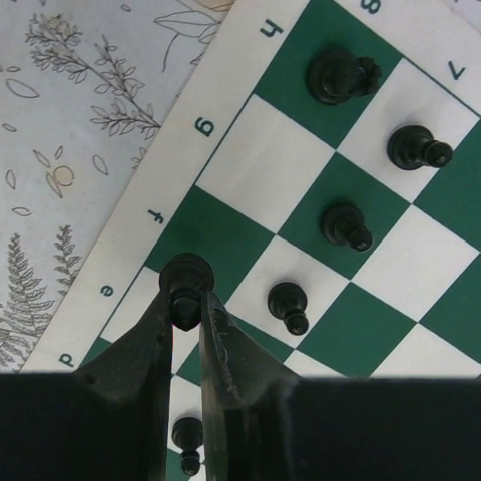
the black pawn seen at (415, 150) physical width - 14 millimeters.
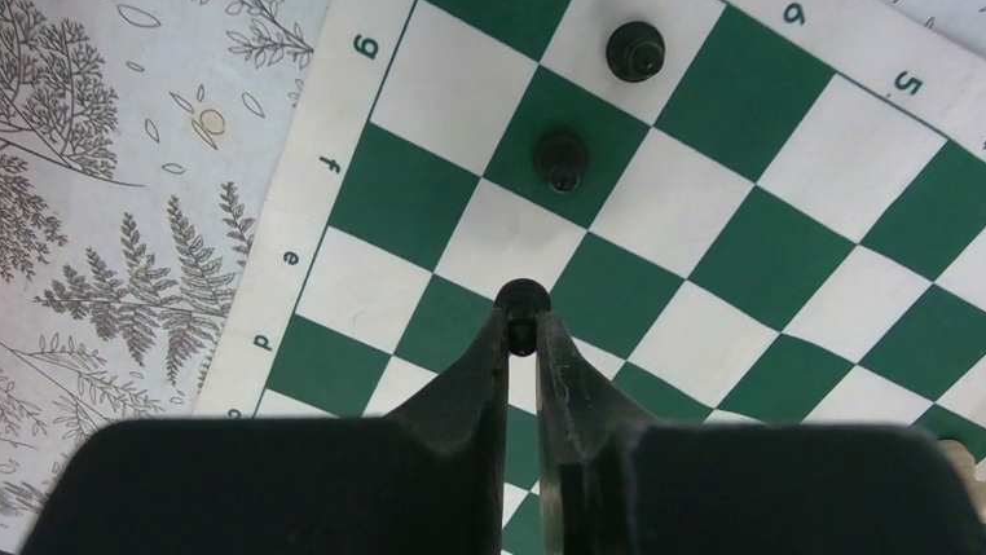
the small black pawn seen at (634, 44) physical width - 16 millimeters.
